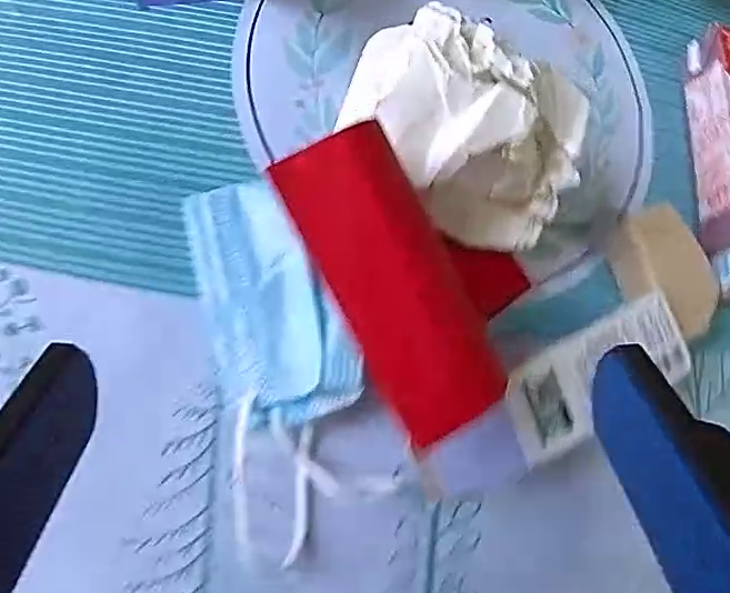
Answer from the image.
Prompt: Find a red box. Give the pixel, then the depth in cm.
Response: (396, 285), 18 cm

